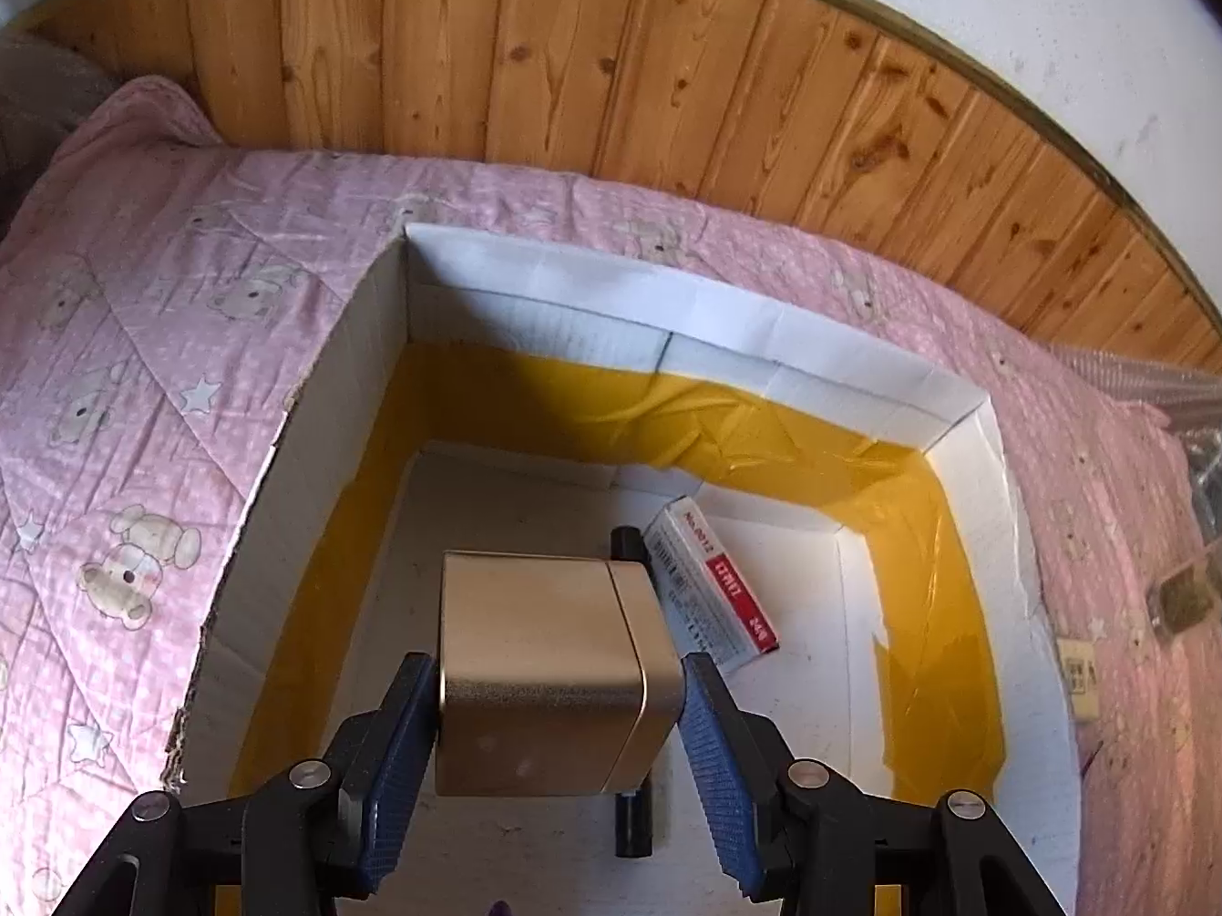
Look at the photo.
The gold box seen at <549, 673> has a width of 5.0 centimeters.
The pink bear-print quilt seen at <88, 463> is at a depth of 22.5 centimeters.
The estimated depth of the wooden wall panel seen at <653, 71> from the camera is 31.9 centimeters.
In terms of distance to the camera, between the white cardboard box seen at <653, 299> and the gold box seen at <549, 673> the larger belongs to the white cardboard box.
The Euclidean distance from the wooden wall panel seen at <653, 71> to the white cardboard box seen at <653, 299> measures 31.3 centimeters.
